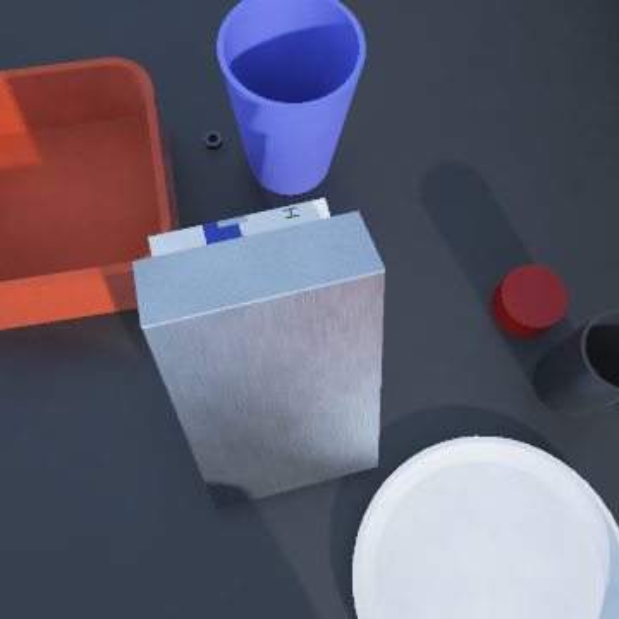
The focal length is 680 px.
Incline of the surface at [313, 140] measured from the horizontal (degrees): 84°
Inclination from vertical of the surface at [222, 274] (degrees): 68°
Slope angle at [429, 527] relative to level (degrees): 0°
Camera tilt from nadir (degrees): 19°
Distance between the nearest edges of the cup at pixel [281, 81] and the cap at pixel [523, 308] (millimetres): 117 millimetres
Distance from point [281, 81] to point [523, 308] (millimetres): 183 millimetres
